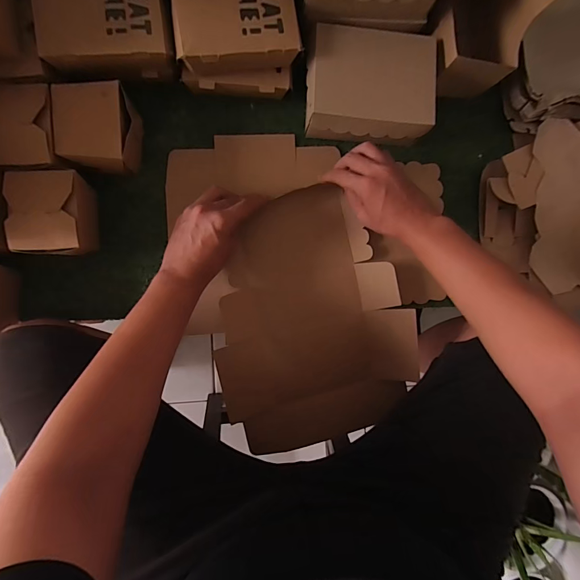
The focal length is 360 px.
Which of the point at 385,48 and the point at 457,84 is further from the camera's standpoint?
the point at 457,84

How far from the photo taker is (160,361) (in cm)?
38.6

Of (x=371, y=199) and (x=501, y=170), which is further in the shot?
(x=501, y=170)

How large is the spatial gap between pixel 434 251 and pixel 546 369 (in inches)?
6.88

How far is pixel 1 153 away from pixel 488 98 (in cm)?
69.9

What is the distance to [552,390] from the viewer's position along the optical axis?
1.076 feet

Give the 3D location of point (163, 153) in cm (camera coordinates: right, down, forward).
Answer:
(-19.2, -20.8, 55.2)

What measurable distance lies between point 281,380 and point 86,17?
0.536m

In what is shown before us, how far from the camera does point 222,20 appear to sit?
17.01 inches

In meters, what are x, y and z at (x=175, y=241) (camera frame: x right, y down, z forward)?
(-0.146, -0.062, 0.466)

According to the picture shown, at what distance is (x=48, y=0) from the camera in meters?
0.418

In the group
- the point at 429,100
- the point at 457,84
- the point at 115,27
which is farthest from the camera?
the point at 457,84

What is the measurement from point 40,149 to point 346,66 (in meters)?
0.400

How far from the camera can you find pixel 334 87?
1.573 ft

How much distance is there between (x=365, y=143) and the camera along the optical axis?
501mm

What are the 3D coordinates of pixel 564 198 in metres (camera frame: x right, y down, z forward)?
(0.440, -0.146, 0.582)

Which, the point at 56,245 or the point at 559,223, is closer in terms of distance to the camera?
the point at 56,245

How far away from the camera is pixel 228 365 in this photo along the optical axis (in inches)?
21.25

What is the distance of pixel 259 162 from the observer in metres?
0.558

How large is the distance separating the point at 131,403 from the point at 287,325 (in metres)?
0.277

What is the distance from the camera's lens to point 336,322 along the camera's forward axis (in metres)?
0.576

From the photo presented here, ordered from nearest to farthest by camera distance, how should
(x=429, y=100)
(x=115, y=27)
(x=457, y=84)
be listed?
(x=115, y=27), (x=429, y=100), (x=457, y=84)

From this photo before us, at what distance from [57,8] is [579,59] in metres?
0.758
